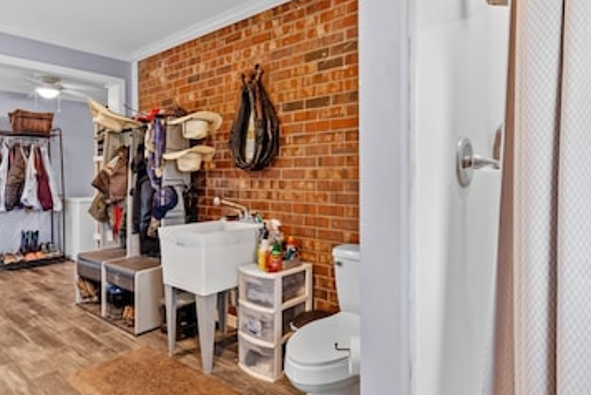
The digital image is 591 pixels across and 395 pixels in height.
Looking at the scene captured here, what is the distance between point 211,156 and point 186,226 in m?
0.63

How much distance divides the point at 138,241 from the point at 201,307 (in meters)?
1.09

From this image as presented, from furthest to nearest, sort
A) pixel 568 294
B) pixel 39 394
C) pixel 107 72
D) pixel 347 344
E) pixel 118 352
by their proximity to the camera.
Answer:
pixel 107 72, pixel 118 352, pixel 39 394, pixel 347 344, pixel 568 294

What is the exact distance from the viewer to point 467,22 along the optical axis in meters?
1.16

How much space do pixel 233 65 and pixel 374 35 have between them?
2.14 m

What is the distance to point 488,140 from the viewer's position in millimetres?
1360

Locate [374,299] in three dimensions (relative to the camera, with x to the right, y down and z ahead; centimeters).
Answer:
(20, 25, 96)

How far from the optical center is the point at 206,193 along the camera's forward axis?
317 cm

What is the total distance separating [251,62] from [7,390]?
2348 millimetres

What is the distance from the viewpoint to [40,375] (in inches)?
94.4

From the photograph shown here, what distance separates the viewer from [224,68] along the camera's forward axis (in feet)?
9.65

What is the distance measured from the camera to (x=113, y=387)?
2225mm

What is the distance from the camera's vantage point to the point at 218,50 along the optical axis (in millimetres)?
2997

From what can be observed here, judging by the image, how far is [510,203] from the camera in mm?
858

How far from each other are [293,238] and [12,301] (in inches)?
112

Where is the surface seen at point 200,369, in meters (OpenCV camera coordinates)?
(-0.54, 0.99, 2.39)

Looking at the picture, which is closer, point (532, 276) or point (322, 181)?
point (532, 276)

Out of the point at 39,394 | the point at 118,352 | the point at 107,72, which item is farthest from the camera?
the point at 107,72

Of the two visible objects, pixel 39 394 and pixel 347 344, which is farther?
pixel 39 394

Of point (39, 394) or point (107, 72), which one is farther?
point (107, 72)

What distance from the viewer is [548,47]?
0.72 m

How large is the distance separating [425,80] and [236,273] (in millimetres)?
1798

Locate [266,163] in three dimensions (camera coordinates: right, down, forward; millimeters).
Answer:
(-174, -235, 2600)
